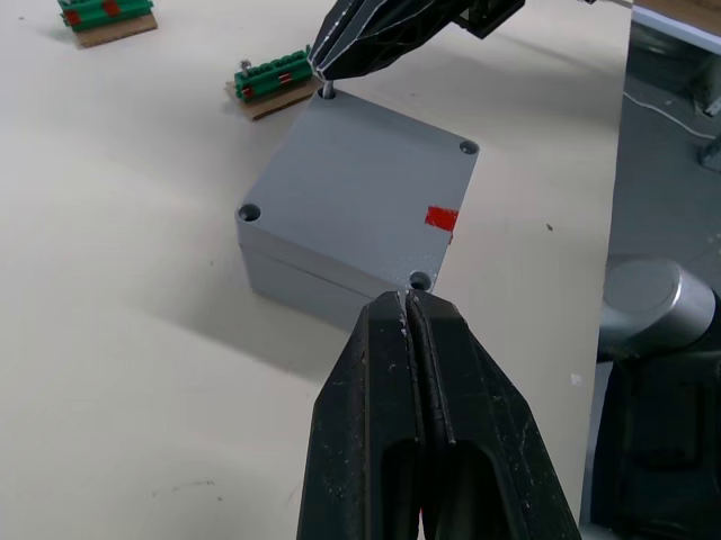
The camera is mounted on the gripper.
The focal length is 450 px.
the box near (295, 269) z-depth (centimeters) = 16.2
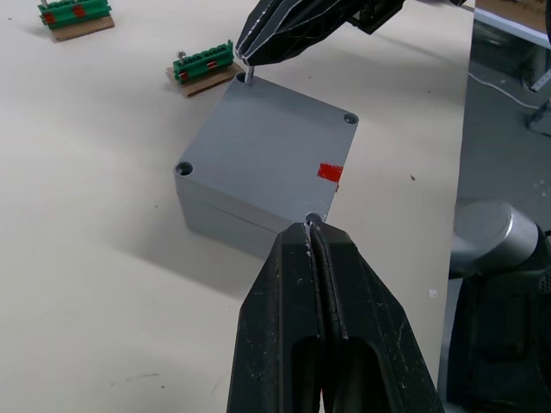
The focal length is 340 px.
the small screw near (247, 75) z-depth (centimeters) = 17.9
